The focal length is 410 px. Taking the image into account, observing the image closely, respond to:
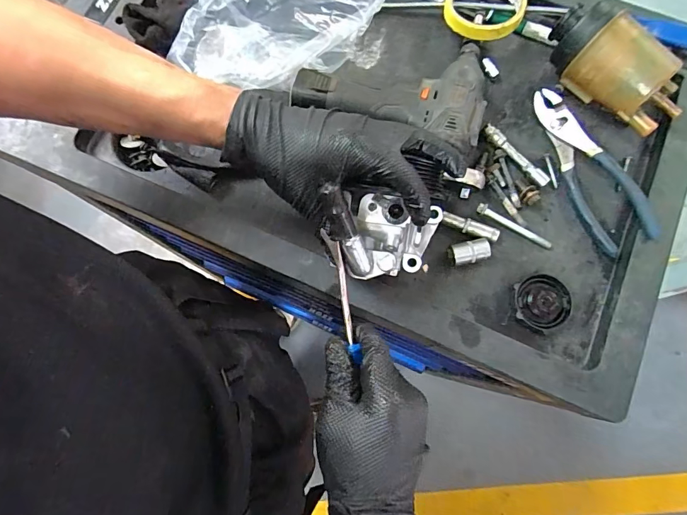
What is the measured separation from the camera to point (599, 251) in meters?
0.445

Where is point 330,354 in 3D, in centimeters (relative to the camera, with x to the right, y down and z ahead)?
(-1.0, 7.5, 31.7)

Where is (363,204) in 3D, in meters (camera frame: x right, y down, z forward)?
(0.017, -0.045, 0.349)

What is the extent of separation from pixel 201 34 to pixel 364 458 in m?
0.403

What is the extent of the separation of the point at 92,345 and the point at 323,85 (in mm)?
330

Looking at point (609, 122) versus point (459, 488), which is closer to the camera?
point (609, 122)

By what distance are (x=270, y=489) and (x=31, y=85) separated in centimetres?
38.4

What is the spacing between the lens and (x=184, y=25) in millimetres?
396

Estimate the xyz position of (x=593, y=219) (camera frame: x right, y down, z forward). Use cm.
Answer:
(27.0, -4.1, 44.6)

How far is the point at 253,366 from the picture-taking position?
0.404m

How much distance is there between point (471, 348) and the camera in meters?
0.397

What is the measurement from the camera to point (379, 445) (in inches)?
10.65

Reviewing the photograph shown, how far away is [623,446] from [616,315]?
3.476 ft

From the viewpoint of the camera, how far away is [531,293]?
42.4 centimetres

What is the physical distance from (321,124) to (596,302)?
0.343 metres

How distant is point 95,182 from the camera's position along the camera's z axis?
437mm

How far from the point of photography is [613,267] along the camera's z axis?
1.437ft

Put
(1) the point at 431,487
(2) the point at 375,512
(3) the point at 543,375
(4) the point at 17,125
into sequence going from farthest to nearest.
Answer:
(1) the point at 431,487 → (4) the point at 17,125 → (3) the point at 543,375 → (2) the point at 375,512

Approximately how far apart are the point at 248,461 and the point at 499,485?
1.164 metres

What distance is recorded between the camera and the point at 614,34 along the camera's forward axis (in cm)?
41.5

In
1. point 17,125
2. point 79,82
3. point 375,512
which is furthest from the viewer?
point 17,125

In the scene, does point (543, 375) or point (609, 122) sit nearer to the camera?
point (543, 375)

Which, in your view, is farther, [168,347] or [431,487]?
[431,487]
